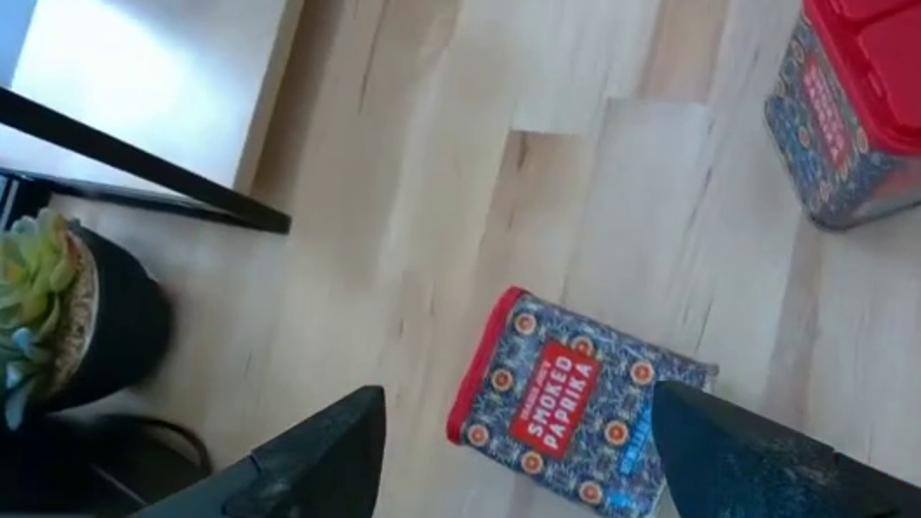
Question: Given the red paprika tin near <892, 101>, is the small succulent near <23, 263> left or right of it in the image?
Answer: left

Question: Is the red lid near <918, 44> located up or down from the small succulent, as seen in the picture?
Answer: up

Question: To bring the small succulent to the red lid, is the motion to the right or to the left in the image?
Answer: right

